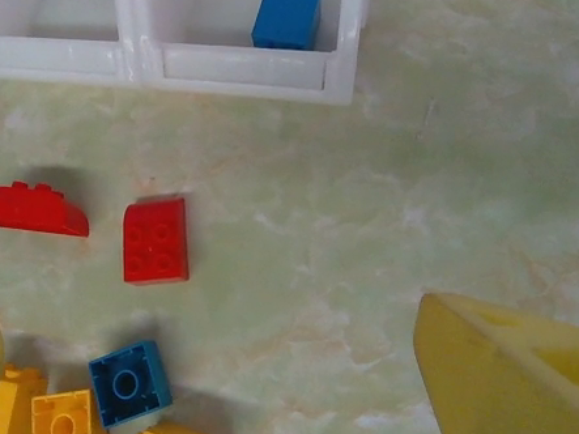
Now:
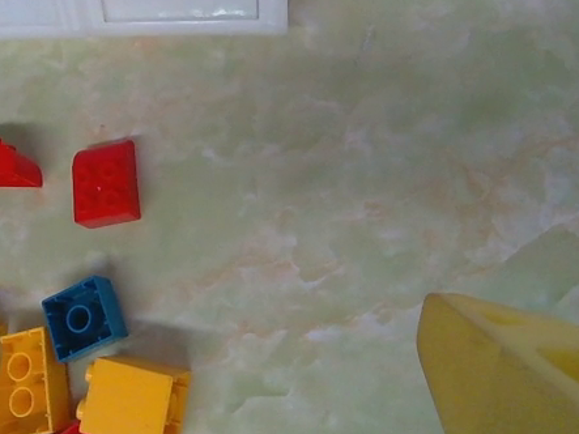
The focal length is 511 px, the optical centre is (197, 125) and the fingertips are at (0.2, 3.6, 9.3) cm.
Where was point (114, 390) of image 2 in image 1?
out of view
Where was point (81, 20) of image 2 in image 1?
[140, 73]
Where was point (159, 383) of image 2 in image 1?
out of view
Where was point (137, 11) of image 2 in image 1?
[198, 69]
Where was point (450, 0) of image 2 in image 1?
[517, 79]
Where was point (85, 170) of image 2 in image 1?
[137, 229]
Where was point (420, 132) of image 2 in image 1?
[481, 218]
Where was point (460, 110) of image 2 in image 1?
[524, 198]
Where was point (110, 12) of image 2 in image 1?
[170, 68]
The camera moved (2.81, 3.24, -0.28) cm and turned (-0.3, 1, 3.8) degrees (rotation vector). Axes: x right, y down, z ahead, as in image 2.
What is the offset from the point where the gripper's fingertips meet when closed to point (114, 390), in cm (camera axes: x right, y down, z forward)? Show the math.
Match in image 1: out of view, so can't triangulate
Depth ≈ 22.7 cm
Right of the camera = (x − centre x) × depth ÷ focal length = (114 − 197) × 22.7 ÷ 511 = -3.7 cm
Down from the camera = (y − centre y) × depth ÷ focal length = (390 − 125) × 22.7 ÷ 511 = 11.8 cm
Offset = (right, down, depth) − fingertips = (-3.7, 11.8, 22.7) − (0.2, 3.6, 9.3) = (-3.9, 8.2, 13.4) cm
Is that point where the fingertips would close? no
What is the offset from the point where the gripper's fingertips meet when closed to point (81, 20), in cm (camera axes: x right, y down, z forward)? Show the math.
Match in image 1: (140, 73)
Lens distortion: small
Without the rotation = (140, 73) rotated by (0.3, -1, -3.8) degrees = (128, 74)
Disparity in y = 74 − 20 = 54 px
Pixels from centre = 74 − 125 = -51 px
Depth = (focal length × move down − pixels from centre × move ahead) ÷ disparity = (511 × 3.24 − (-51) × (-0.28)) ÷ 54 = (1655.64 − 14.28) ÷ 54 = 1641.36 ÷ 54 = 30.4 cm
Right of the camera = (x − centre x) × depth ÷ focal length = (81 − 197) × 30.4 ÷ 511 = -6.9 cm
Down from the camera = (y − centre y) × depth ÷ focal length = (20 − 125) × 30.4 ÷ 511 = -6.2 cm
Offset = (right, down, depth) − fingertips = (-6.9, -6.2, 30.4) − (0.2, 3.6, 9.3) = (-7.1, -9.8, 21.1) cm
Is that point where the fingertips would close? no
